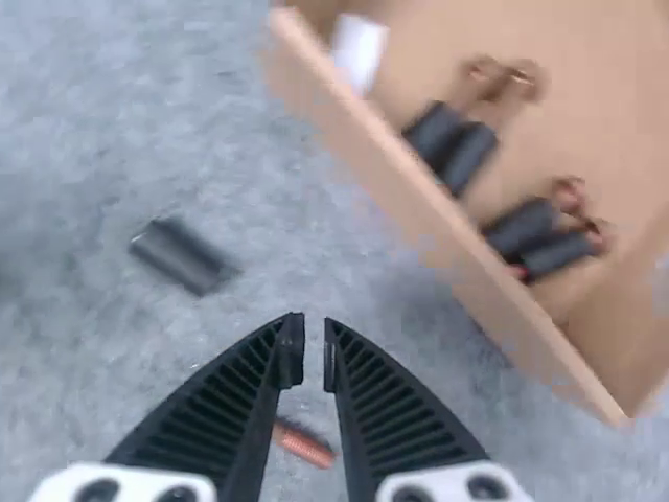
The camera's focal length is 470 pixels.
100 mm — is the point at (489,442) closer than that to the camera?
no
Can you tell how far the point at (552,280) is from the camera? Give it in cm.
24 cm
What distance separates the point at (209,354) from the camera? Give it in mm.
206 mm
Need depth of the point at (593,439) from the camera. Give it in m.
0.26 m
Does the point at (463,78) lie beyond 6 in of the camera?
yes
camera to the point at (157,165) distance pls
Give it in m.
0.20 m
